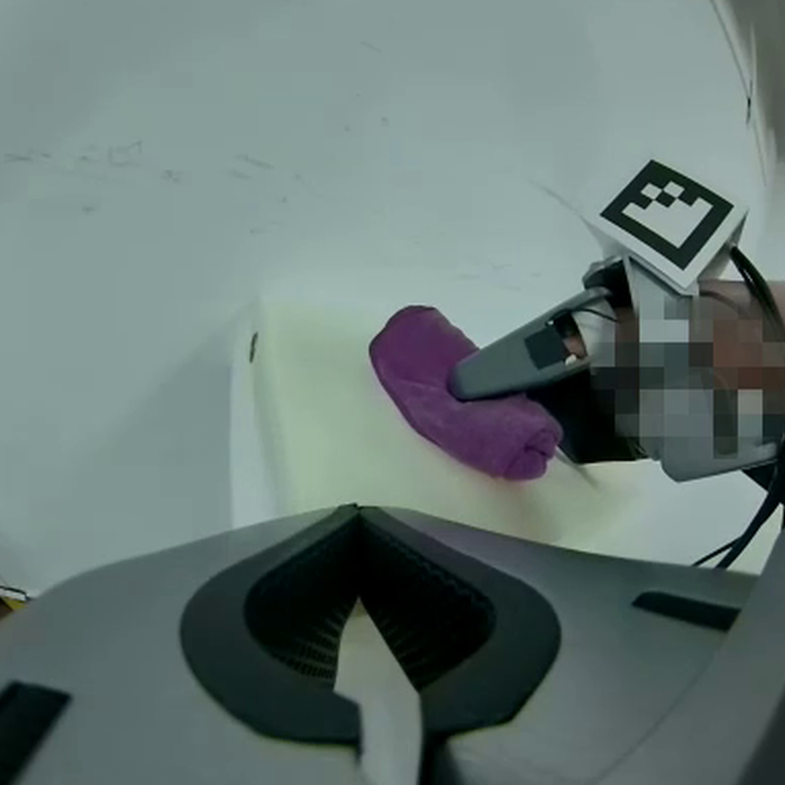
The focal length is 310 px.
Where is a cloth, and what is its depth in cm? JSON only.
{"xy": [509, 437], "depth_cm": 16.5}
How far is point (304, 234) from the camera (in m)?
0.33
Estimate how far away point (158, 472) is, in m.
0.39
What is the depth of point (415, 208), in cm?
35.8
